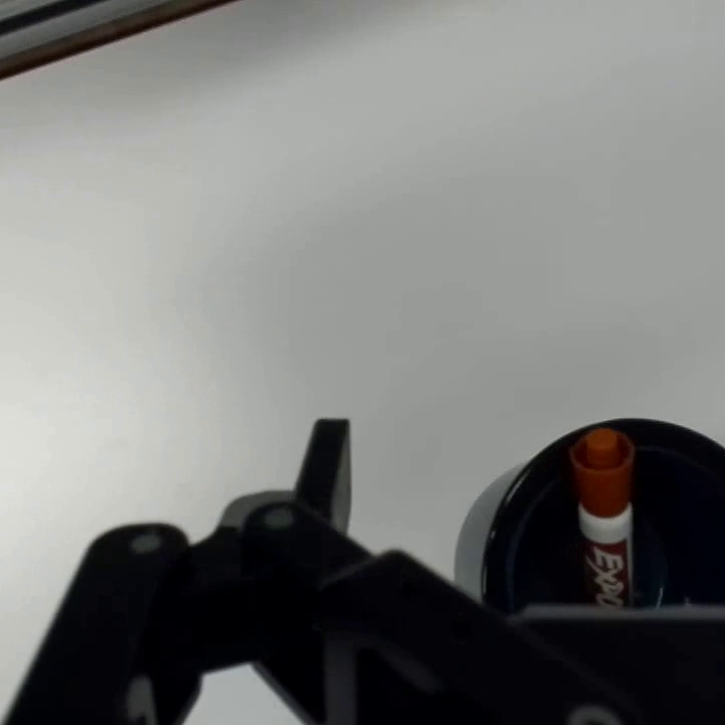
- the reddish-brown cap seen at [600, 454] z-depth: 9 in
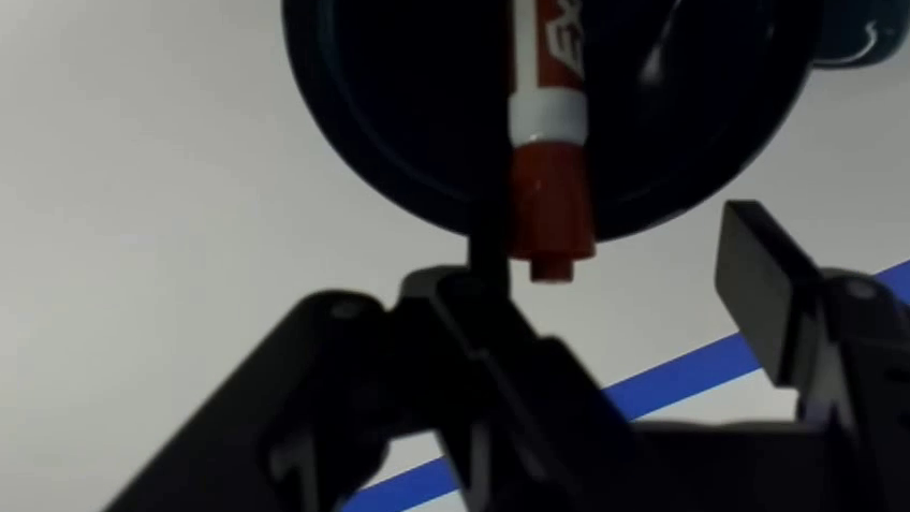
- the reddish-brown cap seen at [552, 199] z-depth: 6 in
